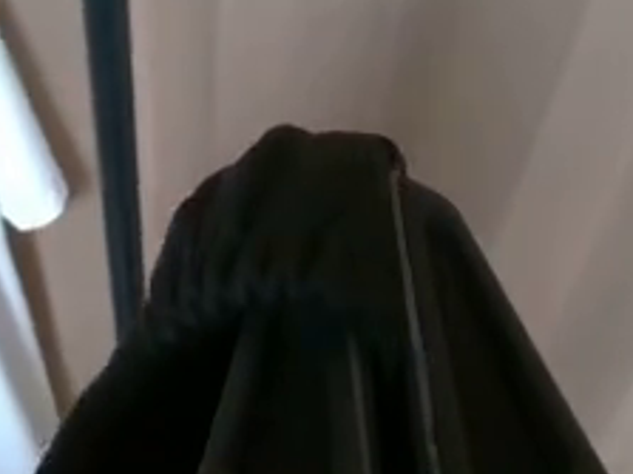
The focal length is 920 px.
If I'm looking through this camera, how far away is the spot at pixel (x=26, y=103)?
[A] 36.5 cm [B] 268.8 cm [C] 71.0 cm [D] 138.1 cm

C

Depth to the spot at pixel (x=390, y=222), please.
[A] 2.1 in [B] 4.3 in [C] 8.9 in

B

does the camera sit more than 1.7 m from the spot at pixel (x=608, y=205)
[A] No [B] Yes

A

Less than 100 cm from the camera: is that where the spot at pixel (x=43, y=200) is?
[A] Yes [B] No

A

